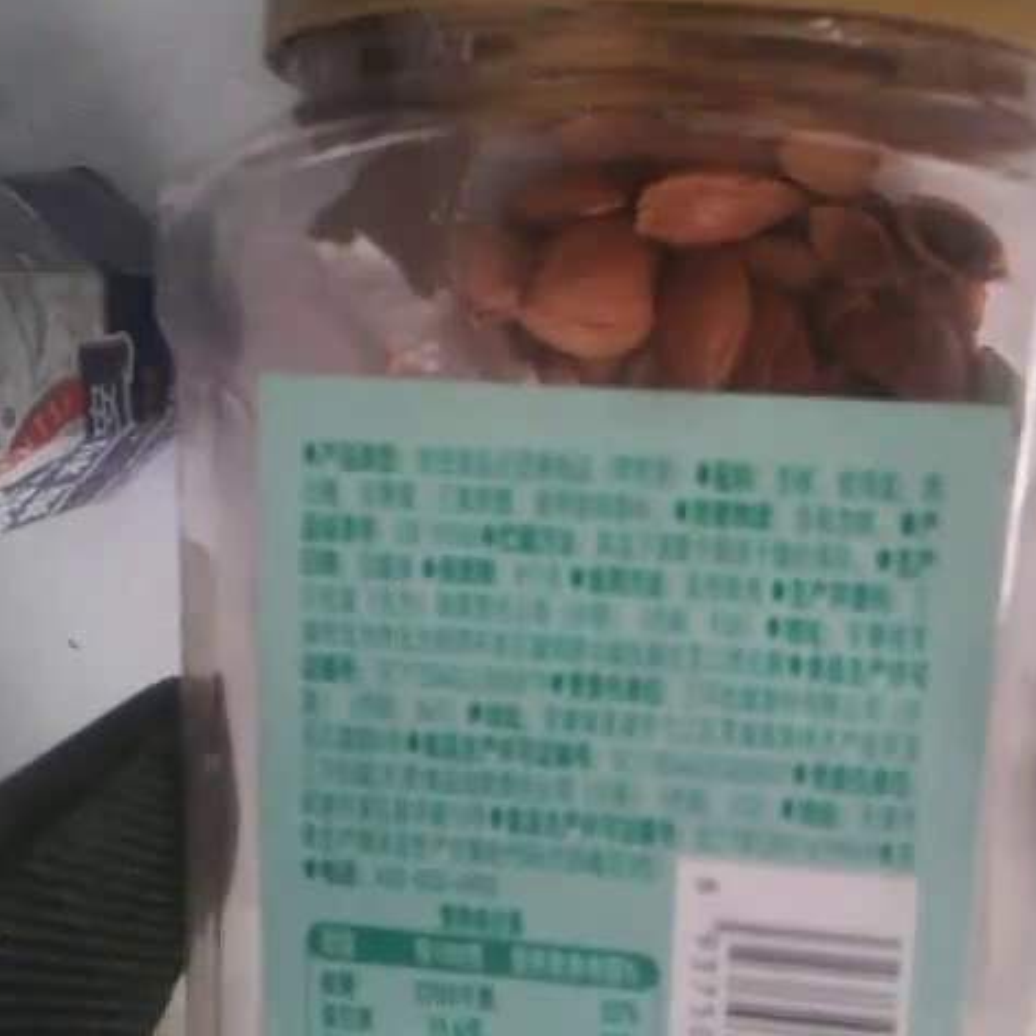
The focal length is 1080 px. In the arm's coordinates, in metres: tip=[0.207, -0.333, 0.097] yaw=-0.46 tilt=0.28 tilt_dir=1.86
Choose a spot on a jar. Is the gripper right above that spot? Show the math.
Jar: pixel (664, 342)
Spot straight below the gripper: (643, 747)
Error right in the picture ≈ 0.005 m
Error up in the picture ≈ 0.046 m
Picture right, in the arm's axes = (cos(yaw), sin(yaw)) = (cos(-0.46), sin(-0.46)) = (0.896, -0.444)
Picture up, in the arm's axes = (-sin(yaw), cos(yaw)) = (0.444, 0.896)
Move = error right × picture right + error up × picture up = 0.005 × (0.896, -0.444) + 0.046 × (0.444, 0.896) = (0.025, 0.039) m
Goal = tip + move = (0.207, -0.333) + (0.025, 0.039) = (0.232, -0.294) m
Distance to move = √(0.025² + 0.039²) = 0.046 m
Lined up (within 0.02 m)? 0.046 ≥ 0.02, so no
